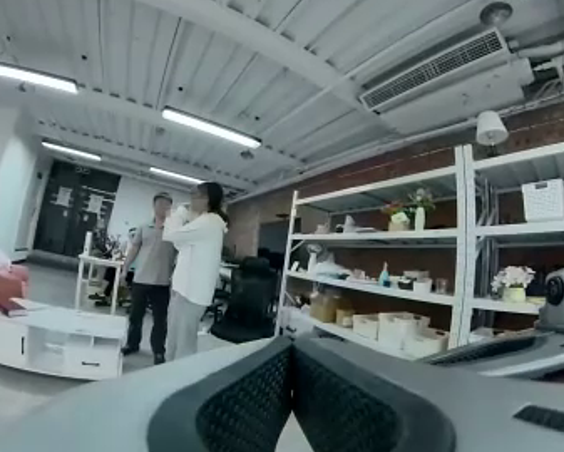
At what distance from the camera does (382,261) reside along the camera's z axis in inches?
100.99

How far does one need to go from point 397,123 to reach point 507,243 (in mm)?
1474

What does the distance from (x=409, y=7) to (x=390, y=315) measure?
7.406 ft

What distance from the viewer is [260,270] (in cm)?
274.9

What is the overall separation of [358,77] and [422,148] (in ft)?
3.243

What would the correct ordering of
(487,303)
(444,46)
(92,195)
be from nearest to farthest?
(487,303) < (444,46) < (92,195)

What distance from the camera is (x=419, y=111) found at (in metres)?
1.975

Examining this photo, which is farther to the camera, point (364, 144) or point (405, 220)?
point (364, 144)

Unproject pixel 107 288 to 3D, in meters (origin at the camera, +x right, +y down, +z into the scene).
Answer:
(-2.666, 0.984, 3.440)

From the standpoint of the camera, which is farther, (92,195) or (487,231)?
(92,195)

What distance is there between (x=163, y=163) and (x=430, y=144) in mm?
4927

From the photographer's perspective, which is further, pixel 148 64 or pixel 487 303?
pixel 148 64

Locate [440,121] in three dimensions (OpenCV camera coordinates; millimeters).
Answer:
(1498, -980, 2029)

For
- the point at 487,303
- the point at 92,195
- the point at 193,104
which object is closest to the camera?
the point at 487,303

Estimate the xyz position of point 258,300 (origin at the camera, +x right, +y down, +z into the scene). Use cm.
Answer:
(-24.6, 77.8, 259.1)

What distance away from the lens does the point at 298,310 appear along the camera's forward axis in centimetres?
272.1

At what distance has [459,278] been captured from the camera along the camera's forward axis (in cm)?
132.6

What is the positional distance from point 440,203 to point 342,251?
1.325 m

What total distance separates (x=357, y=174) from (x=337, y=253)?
3.456 ft

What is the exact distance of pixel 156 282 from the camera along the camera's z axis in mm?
2218

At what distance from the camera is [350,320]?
7.099 ft

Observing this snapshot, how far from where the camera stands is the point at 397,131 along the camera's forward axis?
7.979 ft

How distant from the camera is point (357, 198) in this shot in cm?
249.7
